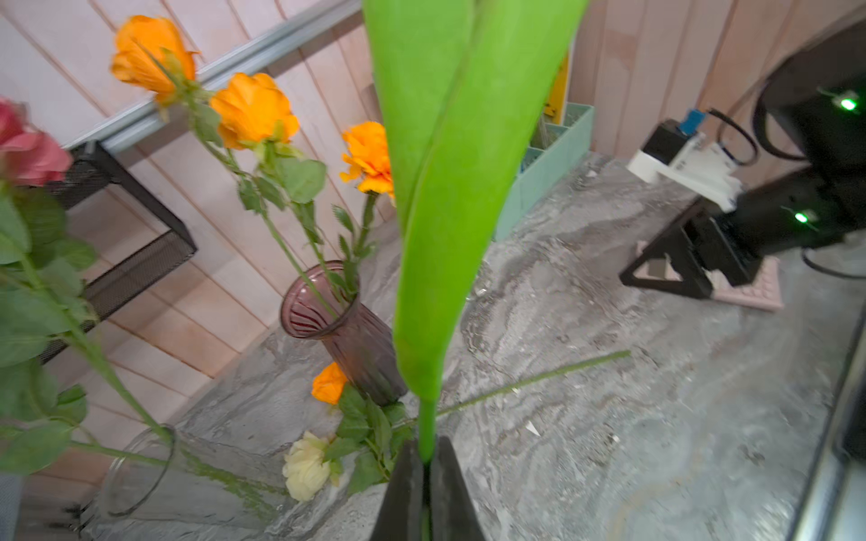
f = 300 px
[request] How wide must the gripper open to fit around the orange rose @ (x=251, y=104)? Round it.
[reply] It measures about 3in.
[request] Say how far the orange rose @ (x=251, y=104) is from the cream bloom @ (x=305, y=470). Round it.
[reply] They're about 16in apart.
[request] Which is the closer of the two, the cream bloom @ (x=305, y=470) or the orange rose @ (x=251, y=104)?
[reply] The orange rose is closest.
[request] In this image, is the cream bloom @ (x=305, y=470) narrower than 4in? (yes/no)
[reply] yes
